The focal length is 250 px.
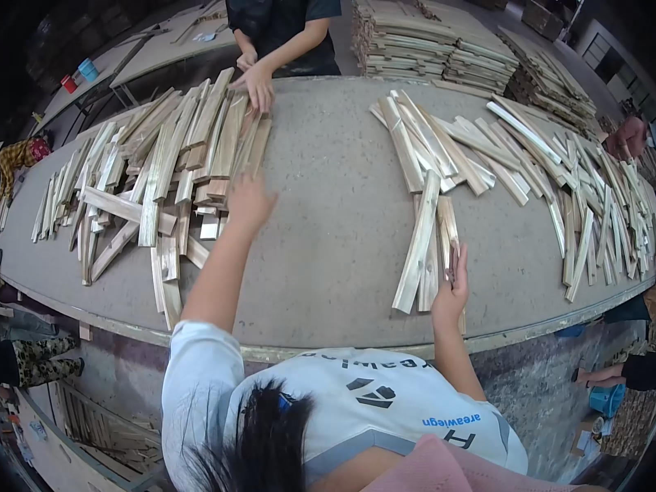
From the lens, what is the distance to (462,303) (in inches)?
15.21

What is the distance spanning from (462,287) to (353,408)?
0.926ft

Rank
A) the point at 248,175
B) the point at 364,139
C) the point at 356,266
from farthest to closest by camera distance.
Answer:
the point at 364,139 > the point at 356,266 > the point at 248,175

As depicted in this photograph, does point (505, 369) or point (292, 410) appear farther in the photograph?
point (505, 369)

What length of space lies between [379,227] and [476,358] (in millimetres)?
1362

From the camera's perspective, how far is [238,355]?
0.317 meters

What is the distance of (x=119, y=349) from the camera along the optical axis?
4.453 feet

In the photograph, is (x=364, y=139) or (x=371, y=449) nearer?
(x=371, y=449)

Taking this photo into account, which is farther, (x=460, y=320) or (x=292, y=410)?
(x=460, y=320)

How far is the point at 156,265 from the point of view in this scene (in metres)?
0.556

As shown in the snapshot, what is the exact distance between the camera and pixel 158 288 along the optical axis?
1.812 ft

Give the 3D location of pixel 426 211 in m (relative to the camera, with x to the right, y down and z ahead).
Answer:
(0.242, -0.084, 0.582)

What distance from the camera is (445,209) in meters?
0.633

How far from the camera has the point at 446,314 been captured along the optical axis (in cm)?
39.2

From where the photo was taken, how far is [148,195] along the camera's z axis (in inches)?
20.81

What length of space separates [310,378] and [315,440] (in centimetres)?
9.8

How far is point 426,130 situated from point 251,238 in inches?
23.93

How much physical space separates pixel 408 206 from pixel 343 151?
249mm

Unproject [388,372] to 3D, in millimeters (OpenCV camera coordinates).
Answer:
(83, 173, 306)

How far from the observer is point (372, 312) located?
57.1cm

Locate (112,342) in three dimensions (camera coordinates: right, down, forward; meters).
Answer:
(-1.774, 0.805, 1.388)

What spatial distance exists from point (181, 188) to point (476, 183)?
809 mm

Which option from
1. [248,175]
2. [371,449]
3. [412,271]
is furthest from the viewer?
[412,271]
